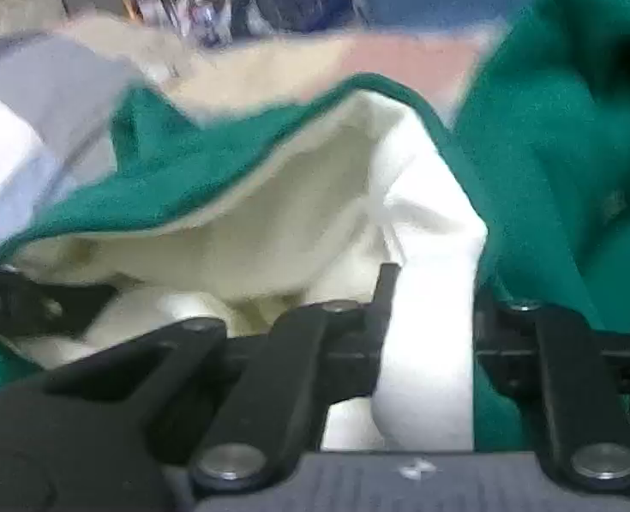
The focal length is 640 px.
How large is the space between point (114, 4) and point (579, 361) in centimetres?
143.0

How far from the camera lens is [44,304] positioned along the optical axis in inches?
7.07

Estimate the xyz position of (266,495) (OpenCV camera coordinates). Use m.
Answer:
(-0.005, 0.023, 0.058)

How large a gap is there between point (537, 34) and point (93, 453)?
29.0 cm

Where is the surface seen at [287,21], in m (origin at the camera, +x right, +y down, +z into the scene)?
(-0.067, -0.492, 1.292)

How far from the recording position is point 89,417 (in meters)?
0.068

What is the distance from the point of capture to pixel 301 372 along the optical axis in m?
0.080

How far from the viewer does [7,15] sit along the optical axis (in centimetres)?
99.4

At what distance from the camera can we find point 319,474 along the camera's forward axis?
2.42 inches

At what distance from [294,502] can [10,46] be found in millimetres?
860

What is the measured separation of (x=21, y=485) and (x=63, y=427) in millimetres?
11

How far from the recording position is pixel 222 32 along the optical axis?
1268 millimetres

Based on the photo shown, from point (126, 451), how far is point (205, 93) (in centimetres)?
68.7

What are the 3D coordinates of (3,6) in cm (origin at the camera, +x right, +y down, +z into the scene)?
(-57.6, -40.7, 98.2)

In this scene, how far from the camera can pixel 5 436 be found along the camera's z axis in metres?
0.063

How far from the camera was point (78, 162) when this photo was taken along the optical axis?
619 millimetres

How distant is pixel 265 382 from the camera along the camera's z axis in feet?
0.258
